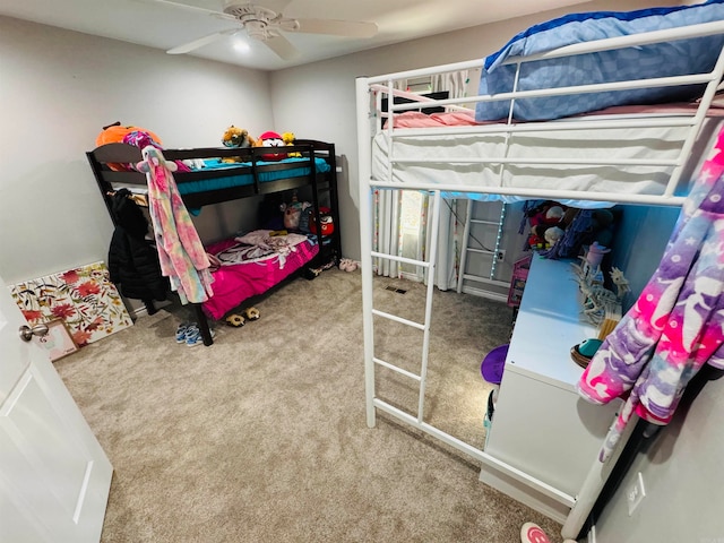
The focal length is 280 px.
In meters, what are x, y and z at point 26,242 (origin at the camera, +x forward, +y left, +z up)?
(2.20, 2.61, 0.22)

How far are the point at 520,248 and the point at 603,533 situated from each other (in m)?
2.22

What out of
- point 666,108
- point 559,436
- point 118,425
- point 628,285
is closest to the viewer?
point 666,108

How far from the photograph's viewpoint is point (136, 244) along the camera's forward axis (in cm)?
238

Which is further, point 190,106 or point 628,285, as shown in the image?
point 190,106

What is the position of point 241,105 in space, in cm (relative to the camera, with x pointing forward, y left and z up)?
(335, 143, 197)

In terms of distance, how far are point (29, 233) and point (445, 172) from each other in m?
3.11

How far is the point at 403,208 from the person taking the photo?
3.27 metres

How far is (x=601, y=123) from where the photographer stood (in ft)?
2.43

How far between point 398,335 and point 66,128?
3172 mm

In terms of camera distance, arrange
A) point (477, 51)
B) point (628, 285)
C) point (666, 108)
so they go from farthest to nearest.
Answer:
point (477, 51) > point (628, 285) > point (666, 108)

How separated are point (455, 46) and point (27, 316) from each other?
13.7ft

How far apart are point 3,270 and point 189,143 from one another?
1829 mm

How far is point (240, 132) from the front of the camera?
2607 mm

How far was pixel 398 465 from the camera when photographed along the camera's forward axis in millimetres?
1480

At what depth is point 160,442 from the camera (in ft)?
5.36

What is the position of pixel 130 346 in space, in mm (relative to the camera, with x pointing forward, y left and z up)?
(2438, 1995, -649)

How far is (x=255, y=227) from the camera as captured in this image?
3900 millimetres

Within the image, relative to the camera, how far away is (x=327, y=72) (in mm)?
3178

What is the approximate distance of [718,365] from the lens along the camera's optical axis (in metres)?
0.64

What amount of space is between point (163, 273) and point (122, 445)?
43.1 inches

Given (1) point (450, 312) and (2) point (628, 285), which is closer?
(2) point (628, 285)

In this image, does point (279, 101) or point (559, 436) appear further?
point (279, 101)
